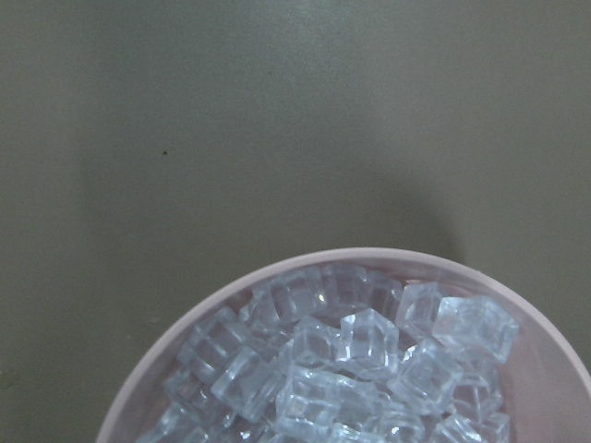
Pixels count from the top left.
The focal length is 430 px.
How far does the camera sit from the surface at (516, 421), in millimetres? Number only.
211
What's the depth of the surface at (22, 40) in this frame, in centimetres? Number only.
23.2
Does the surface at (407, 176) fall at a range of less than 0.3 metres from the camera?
Yes.
